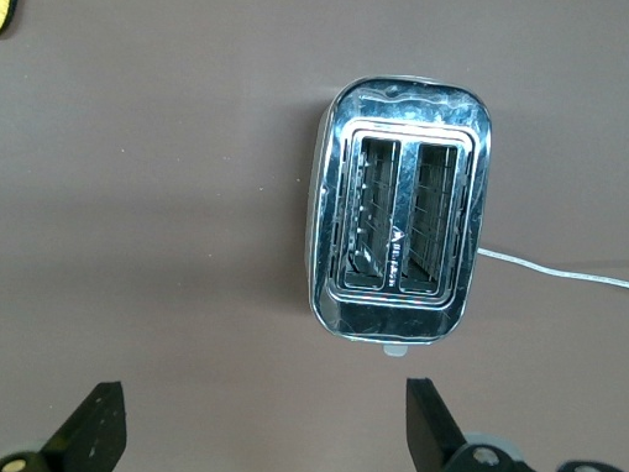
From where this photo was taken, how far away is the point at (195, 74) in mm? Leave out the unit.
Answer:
580
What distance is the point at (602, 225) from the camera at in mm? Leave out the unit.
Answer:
638
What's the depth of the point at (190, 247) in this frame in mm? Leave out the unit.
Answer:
617
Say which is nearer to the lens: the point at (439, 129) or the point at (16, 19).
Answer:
point at (439, 129)
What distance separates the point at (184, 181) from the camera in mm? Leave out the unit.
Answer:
601
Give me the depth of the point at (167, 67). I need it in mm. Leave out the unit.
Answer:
577
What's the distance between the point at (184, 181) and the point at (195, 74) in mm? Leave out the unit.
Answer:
133
